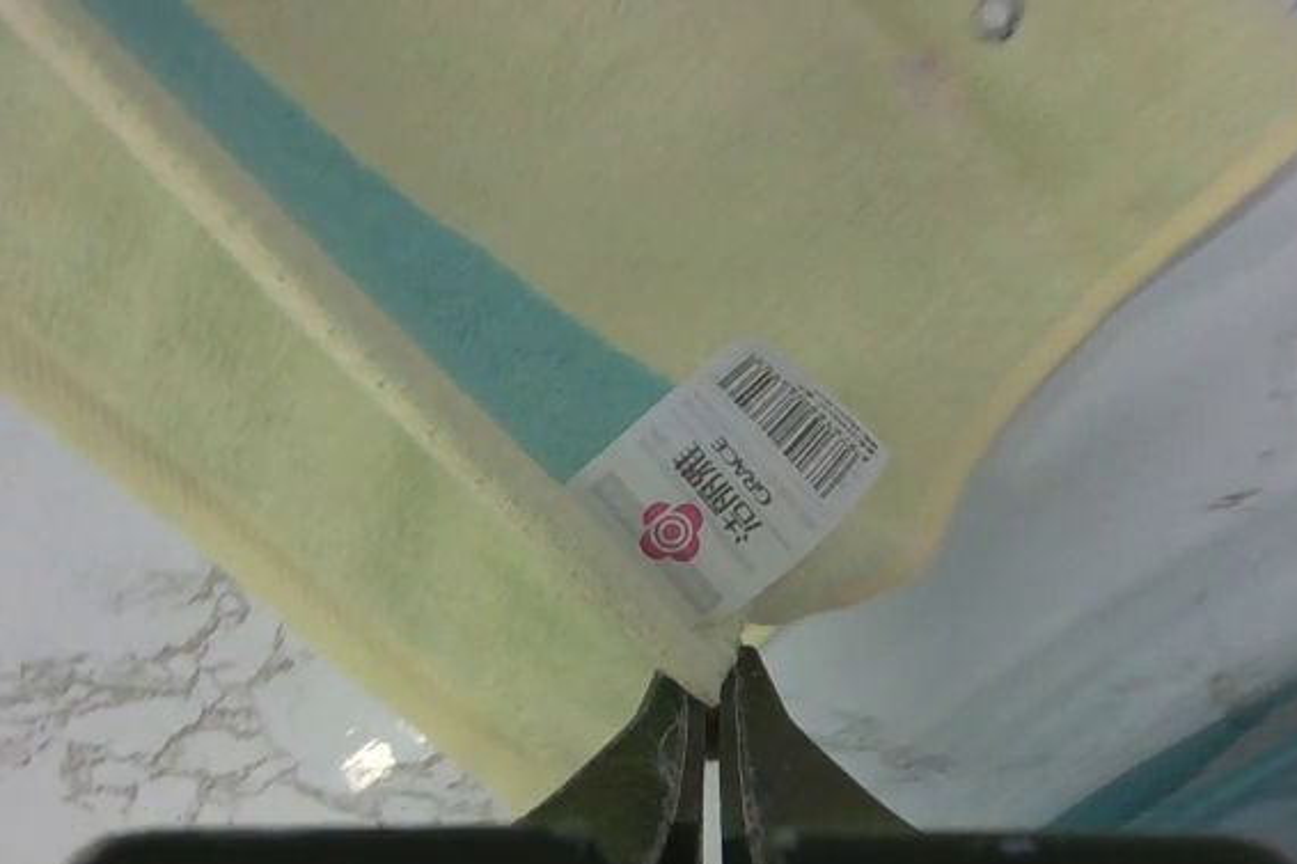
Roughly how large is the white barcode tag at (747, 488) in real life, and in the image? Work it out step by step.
Physical size ≈ 3.1 cm
Edges: (663, 400), (807, 551)
Size in the image = √((807 - 663)² + (551 - 400)²) = 209 px
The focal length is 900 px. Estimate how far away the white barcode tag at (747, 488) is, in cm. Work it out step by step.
Distance = focal length · physical size / size in the image = 900 · 3.1 / 209 = 13.3 cm
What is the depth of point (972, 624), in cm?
22.4
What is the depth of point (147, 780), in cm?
22.2
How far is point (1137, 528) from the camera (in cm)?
22.0
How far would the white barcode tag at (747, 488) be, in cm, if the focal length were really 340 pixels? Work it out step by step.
Distance = focal length · physical size / size in the image = 340 · 3.1 / 209 = 5.0 cm
